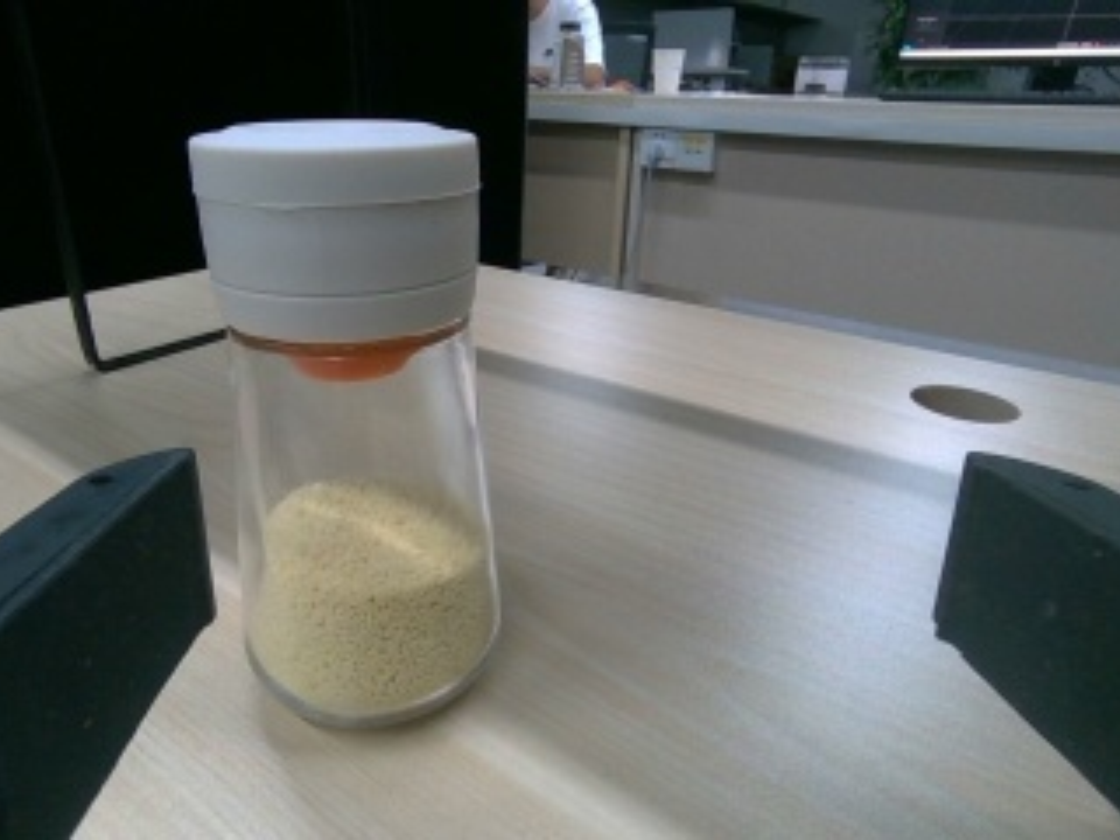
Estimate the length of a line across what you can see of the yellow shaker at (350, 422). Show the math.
Actual size ≈ 5.0 cm
Edge pixels: (238, 428), (479, 417)
Apparent size = √((479 − 238)² + (428 − 417)²) = 241 px
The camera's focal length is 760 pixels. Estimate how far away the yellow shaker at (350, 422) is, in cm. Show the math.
Distance = focal length × actual size / apparent size = 760 × 5.0 / 241 = 15.8 cm
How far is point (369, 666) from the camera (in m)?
0.167
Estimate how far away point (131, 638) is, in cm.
7.6
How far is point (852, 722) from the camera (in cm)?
19.2
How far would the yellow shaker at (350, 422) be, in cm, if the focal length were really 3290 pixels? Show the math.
Distance = focal length × actual size / apparent size = 3290 × 5.0 / 241 = 68.3 cm
